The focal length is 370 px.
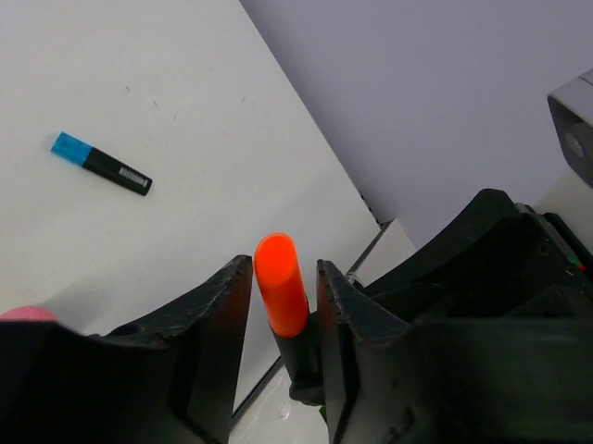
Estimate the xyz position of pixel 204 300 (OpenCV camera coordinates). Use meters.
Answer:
(-0.024, 0.020, 0.096)

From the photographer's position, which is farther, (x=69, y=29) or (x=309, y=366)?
(x=69, y=29)

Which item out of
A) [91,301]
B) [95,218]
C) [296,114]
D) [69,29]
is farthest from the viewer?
[296,114]

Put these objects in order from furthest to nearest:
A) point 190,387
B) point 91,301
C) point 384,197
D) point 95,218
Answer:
point 384,197, point 95,218, point 91,301, point 190,387

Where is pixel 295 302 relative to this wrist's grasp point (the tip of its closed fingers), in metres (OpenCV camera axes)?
(0.006, 0.013, -0.012)

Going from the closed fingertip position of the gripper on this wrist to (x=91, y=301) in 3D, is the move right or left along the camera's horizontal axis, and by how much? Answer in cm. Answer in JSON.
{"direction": "left", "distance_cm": 20.5}

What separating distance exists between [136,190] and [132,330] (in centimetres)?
38.6

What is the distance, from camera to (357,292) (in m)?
0.10

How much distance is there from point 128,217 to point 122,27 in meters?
0.26

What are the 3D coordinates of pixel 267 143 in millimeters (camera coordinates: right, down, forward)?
(-47, -131, 583)

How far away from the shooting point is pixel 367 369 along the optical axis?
2.56 inches

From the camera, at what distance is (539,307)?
12.2cm

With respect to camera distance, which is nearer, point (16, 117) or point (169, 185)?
point (16, 117)

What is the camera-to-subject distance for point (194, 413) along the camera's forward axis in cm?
7.5

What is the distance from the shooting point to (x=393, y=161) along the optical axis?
26.77 inches

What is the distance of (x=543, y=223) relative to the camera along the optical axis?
146mm

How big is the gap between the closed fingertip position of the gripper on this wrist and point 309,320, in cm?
2.7

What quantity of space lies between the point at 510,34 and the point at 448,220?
0.31 meters

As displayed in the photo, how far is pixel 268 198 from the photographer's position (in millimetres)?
555

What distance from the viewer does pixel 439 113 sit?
58.9cm

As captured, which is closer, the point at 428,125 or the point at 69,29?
the point at 69,29

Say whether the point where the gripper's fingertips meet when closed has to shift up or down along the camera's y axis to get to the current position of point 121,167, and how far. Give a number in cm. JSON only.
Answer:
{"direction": "up", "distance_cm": 8.2}

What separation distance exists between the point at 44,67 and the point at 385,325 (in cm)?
48.1

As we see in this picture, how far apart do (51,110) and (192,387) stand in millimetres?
435

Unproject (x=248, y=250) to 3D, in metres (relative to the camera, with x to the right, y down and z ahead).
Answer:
(-0.066, 0.035, 0.508)

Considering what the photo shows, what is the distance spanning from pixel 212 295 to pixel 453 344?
73mm

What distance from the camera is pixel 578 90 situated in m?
0.12
